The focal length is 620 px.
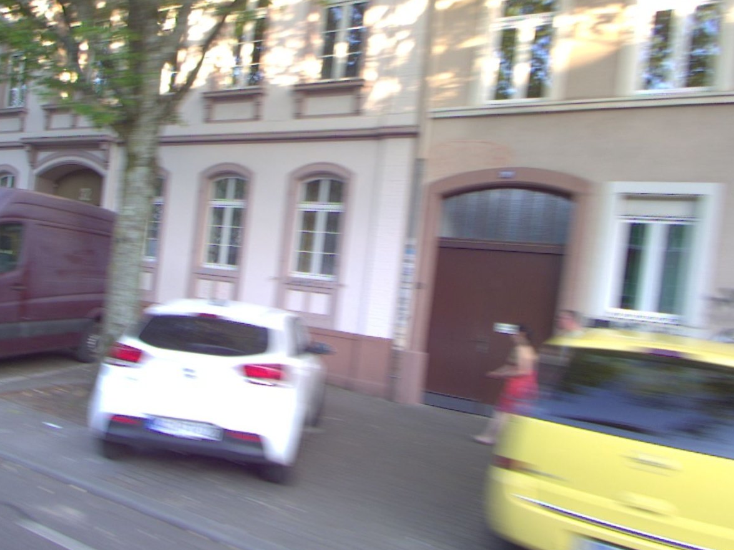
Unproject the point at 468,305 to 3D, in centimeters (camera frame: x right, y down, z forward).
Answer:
(164, 49, 1045)

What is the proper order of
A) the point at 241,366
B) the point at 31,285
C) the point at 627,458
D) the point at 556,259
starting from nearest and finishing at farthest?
the point at 627,458 < the point at 241,366 < the point at 31,285 < the point at 556,259

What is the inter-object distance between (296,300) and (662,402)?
328 inches

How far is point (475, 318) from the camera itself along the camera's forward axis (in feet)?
34.0

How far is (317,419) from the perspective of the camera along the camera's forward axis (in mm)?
7551

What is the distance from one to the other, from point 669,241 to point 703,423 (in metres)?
6.74

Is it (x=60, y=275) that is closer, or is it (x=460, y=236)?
(x=60, y=275)

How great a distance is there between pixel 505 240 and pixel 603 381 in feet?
21.0

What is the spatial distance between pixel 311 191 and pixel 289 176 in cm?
78

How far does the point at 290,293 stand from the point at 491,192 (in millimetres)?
3982

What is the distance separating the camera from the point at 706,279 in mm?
9002

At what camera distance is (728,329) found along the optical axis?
884cm

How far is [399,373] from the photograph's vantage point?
414 inches

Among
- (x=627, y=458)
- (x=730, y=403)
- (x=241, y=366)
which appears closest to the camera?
(x=627, y=458)

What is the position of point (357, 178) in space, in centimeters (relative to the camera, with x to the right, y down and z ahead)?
(-19, -167, 1124)

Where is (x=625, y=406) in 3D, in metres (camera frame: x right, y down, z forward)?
(1.57, 0.78, 3.97)

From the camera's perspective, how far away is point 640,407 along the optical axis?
3.85 meters

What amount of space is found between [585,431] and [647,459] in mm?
321

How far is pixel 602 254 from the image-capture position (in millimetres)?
9526

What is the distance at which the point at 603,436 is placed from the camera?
357cm

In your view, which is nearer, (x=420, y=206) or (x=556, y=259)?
(x=556, y=259)

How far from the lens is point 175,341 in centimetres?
481

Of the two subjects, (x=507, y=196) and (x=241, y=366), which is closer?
(x=241, y=366)
